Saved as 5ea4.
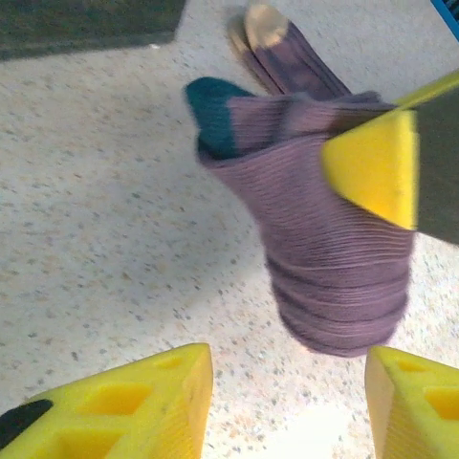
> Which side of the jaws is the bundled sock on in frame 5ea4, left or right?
right
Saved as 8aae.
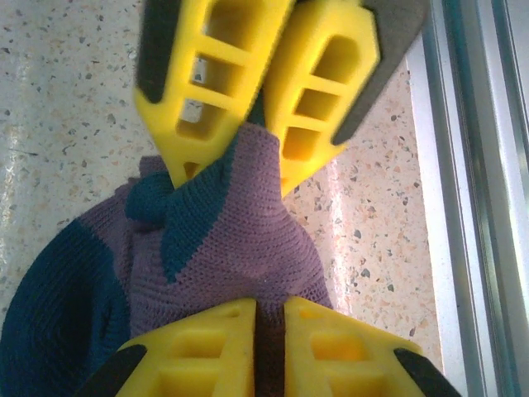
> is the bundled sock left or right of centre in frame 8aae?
left
